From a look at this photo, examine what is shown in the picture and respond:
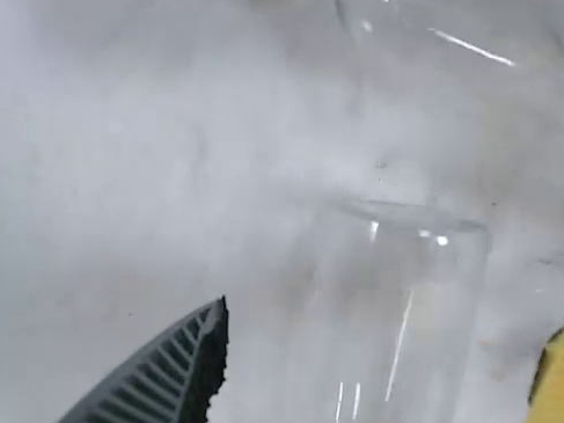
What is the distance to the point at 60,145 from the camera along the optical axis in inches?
6.37

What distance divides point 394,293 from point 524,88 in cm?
6.9

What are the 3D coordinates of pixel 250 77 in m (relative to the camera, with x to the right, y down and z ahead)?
(-0.009, -0.040, 0.156)

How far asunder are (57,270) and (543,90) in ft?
0.508

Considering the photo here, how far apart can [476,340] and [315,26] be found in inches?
4.10

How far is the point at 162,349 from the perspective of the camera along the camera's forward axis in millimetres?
107

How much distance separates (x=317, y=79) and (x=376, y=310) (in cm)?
7.1

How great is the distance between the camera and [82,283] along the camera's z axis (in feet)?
0.541

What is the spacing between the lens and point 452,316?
157 millimetres

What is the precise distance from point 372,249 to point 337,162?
2.8 cm

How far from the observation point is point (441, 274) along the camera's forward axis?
0.157 metres

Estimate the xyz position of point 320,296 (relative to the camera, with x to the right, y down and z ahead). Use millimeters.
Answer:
(12, 26, 160)

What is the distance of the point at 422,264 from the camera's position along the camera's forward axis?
157mm

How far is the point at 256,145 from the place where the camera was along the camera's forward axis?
0.517 ft

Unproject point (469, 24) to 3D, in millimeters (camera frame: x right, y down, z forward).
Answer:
(53, -52, 152)

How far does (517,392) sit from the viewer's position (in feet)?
0.518

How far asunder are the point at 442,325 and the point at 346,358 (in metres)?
0.031

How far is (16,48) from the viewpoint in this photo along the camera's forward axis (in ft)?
0.526
